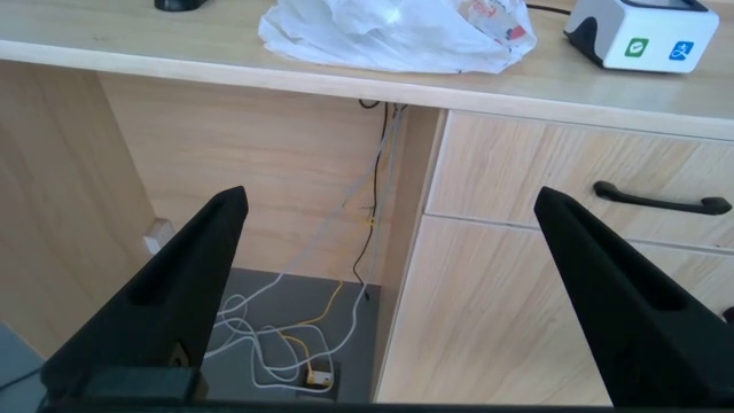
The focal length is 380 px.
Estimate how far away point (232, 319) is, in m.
1.174
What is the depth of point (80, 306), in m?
0.924
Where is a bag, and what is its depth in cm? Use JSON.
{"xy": [390, 28], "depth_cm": 28.6}
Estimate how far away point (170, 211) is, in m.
1.163
